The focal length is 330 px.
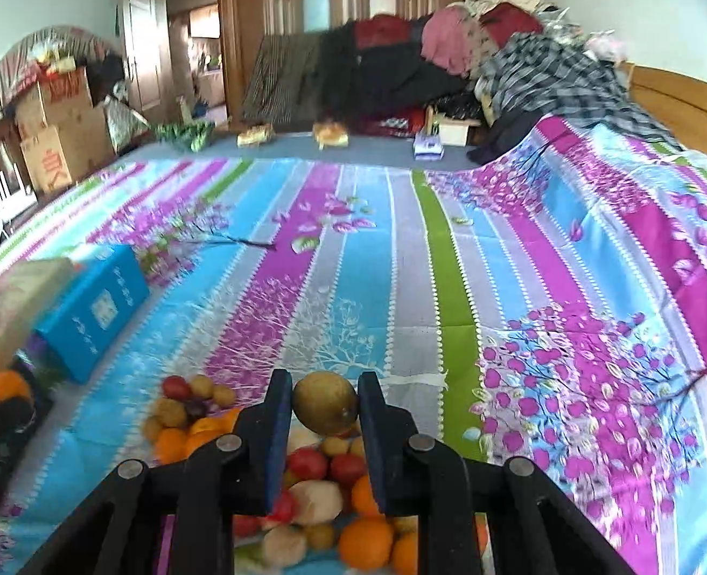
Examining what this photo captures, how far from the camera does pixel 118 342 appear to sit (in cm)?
32.4

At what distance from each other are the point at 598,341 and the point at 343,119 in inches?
52.54

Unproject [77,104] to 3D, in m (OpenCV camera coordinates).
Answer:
(-1.418, -0.995, 1.078)

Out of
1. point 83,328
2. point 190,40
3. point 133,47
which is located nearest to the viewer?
point 83,328

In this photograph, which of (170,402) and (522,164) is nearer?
(170,402)

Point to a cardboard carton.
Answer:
(51, 165)

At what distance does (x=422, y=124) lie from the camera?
1.377 m

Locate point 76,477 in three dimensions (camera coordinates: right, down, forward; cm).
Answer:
(-25.1, 17.6, 18.4)

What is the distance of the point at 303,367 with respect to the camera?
0.330 m

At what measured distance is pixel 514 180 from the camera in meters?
0.728

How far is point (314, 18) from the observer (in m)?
1.409

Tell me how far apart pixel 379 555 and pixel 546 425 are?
0.680 ft

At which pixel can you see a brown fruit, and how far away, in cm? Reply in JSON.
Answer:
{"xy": [325, 404], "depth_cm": 10.8}

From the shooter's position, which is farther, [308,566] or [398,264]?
[398,264]

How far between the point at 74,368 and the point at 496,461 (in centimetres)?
43.4

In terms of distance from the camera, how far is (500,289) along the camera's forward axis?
0.438m

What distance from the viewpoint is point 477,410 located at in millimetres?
290

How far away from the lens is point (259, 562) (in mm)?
173

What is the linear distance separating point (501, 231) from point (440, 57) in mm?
983
